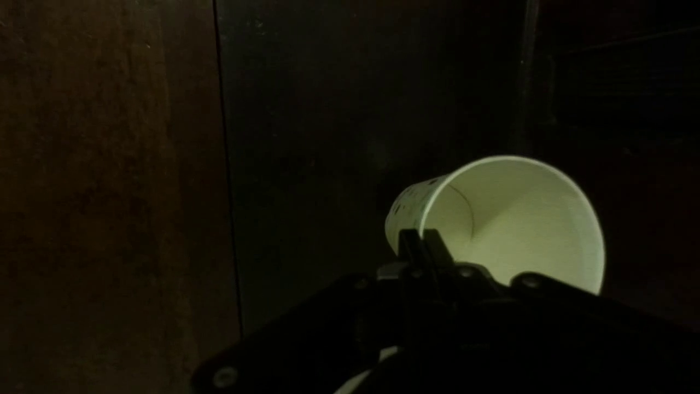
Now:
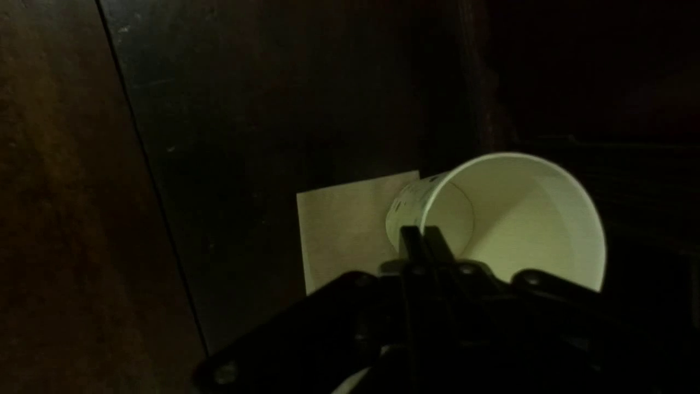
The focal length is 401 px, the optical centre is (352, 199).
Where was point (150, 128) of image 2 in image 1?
[243, 238]
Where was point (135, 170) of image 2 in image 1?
[225, 265]
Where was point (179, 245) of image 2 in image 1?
[244, 324]
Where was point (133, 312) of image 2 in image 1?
[199, 363]
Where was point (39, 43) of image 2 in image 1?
[174, 162]
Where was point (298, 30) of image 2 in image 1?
[373, 186]
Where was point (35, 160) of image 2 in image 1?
[152, 244]
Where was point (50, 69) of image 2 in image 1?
[178, 182]
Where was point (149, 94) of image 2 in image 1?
[248, 213]
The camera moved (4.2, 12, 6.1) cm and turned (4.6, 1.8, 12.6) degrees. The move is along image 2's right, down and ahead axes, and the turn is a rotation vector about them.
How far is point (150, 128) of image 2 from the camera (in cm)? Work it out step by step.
Same point in image 1: (243, 238)
Lens distortion: small
Without the rotation = (243, 238) rotated by (-4.6, -1.8, -12.6) degrees = (243, 296)
Shift in y = 296 - 128 = 168 px
Pixels from centre = 296 - 199 = 97 px
Depth = (focal length * move down - pixels from centre * move ahead) / shift = (401 * 12 - 97 * 6.1) / 168 = (4812 - 591.7) / 168 = 4220.3 / 168 = 25.1 cm
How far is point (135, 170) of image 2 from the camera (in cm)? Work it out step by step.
Same point in image 1: (225, 265)
Lens distortion: small
Without the rotation = (225, 265) rotated by (-4.6, -1.8, -12.6) degrees = (230, 328)
Shift in y = 328 - 170 = 158 px
Pixels from centre = 328 - 199 = 129 px
Depth = (focal length * move down - pixels from centre * move ahead) / shift = (401 * 12 - 129 * 6.1) / 158 = (4812 - 786.9) / 158 = 4025.1 / 158 = 25.5 cm
